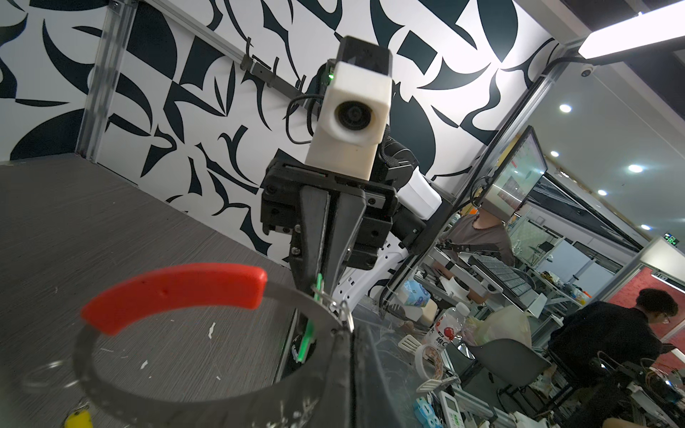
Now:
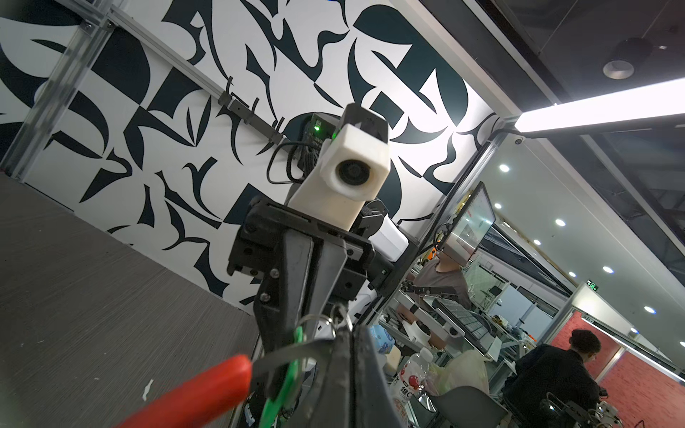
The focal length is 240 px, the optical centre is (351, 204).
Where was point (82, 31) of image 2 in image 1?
[112, 11]
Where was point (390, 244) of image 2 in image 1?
[421, 201]
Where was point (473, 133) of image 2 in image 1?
[523, 67]
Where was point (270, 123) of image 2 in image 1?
[293, 83]
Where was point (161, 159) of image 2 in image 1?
[199, 131]
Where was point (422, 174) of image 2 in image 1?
[459, 124]
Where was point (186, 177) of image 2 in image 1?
[222, 147]
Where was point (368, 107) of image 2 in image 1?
[395, 51]
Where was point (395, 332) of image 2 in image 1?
[432, 287]
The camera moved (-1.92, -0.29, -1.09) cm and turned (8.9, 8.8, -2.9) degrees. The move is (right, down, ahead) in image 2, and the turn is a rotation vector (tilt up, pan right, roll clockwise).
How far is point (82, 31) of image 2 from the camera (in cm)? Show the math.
Match in image 1: (112, 11)
Lens distortion: small, but non-square pixels can throw off triangulation
Depth by eye ≈ 57.1 cm
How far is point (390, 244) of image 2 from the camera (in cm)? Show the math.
Match in image 1: (421, 201)
Lens distortion: small
With the camera's turn undone = (421, 201) rotated by (-8.9, -8.8, 2.9) degrees = (382, 241)
Shift in x = 382 − 390 = -8 px, too small to triangulate
Depth by eye ≈ 43.4 cm
